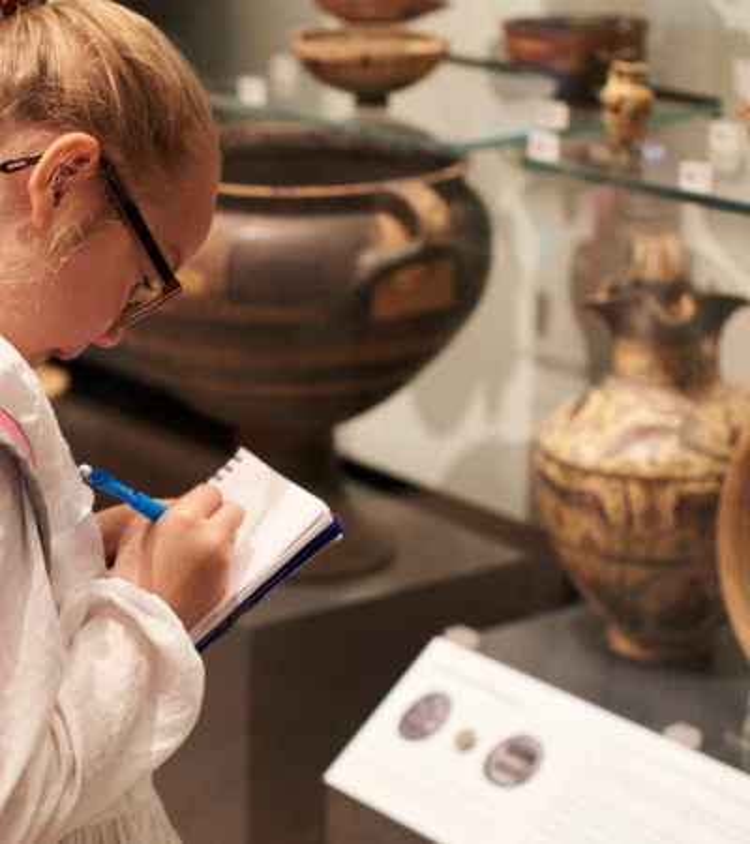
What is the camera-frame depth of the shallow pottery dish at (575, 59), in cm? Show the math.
Edge pixels: (504, 44), (644, 44)
True size across the view: about 19.9 cm
Size in the image = 644 - 504 = 140 px
Focal length: about 1150 px
Depth = focal length * true size / size in the image = 1150 * 19.9 / 140 = 163.5 cm
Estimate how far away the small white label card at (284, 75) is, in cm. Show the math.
Edge pixels: (283, 52), (283, 99)
True size across the view: about 8.3 cm
Size in the image = 99 - 52 = 47 px
Depth = focal length * true size / size in the image = 1150 * 8.3 / 47 = 203.1 cm
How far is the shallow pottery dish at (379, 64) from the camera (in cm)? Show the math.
Edge pixels: (292, 41), (445, 56)
True size across the view: about 23.0 cm
Size in the image = sqrt((445 - 292)^2 + (56 - 41)^2) = 154 px
Depth = focal length * true size / size in the image = 1150 * 23.0 / 154 = 171.8 cm
